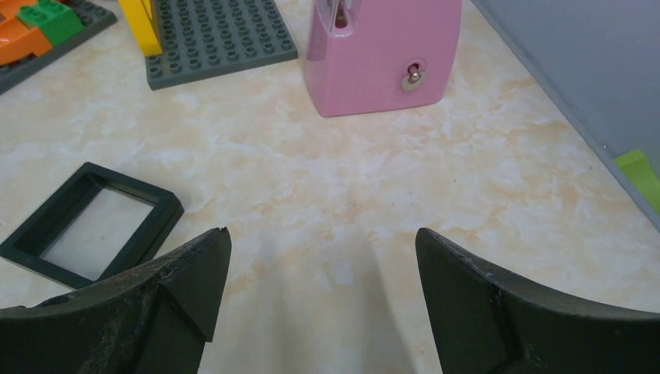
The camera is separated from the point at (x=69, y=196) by 20.8 cm.
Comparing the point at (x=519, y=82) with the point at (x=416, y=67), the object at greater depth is the point at (x=519, y=82).
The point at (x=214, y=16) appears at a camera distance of 32.4 cm.
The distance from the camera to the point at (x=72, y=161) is 24.1 cm.
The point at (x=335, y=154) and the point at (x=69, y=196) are 17.4 cm apart.
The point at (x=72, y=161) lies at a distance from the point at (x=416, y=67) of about 25.9 cm.
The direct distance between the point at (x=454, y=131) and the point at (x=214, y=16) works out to 25.1 cm.
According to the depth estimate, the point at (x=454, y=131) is 26.2 cm from the camera.
